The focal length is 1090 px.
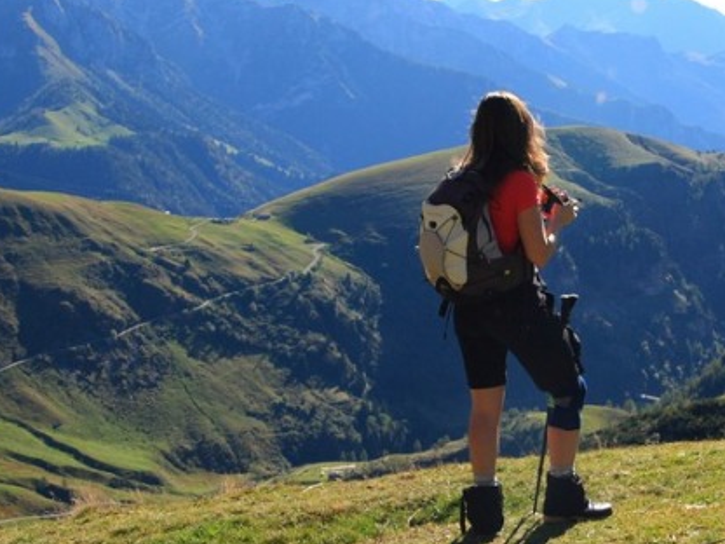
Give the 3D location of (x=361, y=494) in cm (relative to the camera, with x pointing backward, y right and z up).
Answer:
(-1652, 3, -331)

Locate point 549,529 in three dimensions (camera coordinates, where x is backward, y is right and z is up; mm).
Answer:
(-12668, 2207, -3006)

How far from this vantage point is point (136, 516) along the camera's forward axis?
17.6m

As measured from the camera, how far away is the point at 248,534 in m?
15.2

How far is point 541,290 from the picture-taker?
11.6 m

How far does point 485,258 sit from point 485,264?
53 millimetres

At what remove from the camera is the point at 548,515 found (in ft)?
42.3

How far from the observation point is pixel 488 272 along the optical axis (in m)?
11.1

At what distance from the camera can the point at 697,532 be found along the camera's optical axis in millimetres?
11696

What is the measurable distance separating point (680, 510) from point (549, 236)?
4.16m

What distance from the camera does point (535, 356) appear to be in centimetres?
1147

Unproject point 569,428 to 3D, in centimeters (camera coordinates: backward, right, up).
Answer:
(-1202, 231, -174)

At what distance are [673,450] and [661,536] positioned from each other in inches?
234

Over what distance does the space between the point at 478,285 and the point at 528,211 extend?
35.8 inches

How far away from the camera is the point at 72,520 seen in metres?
18.0

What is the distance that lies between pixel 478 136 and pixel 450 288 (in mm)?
1575

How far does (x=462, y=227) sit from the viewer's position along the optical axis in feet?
36.0

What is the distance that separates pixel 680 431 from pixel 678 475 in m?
50.2
